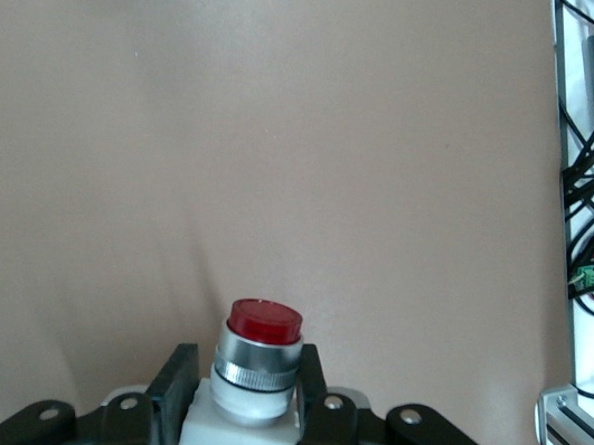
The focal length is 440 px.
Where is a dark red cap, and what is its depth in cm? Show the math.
Location: (264, 321)
Edge pixels: (230, 313), (300, 330)
Span in pixels = √((300 − 230)² + (330 − 313)²) = 72 px
True span ≈ 2.3 cm
Depth = focal length × true span / span in pixels = 440 × 2.3 / 72 = 14.1 cm
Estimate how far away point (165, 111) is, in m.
0.408
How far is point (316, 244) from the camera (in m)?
0.443
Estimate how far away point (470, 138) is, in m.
0.434
